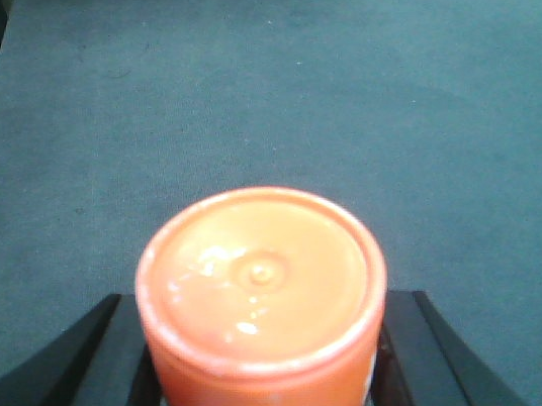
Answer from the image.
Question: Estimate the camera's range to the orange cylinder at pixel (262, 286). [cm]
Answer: 9.1

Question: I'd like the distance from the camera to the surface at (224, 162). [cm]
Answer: 59.2

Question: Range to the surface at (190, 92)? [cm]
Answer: 67.3

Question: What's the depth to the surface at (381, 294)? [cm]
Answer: 8.8

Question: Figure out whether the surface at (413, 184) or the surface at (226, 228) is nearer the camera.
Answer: surface at (226, 228)

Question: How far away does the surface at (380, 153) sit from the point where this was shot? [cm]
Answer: 60.9

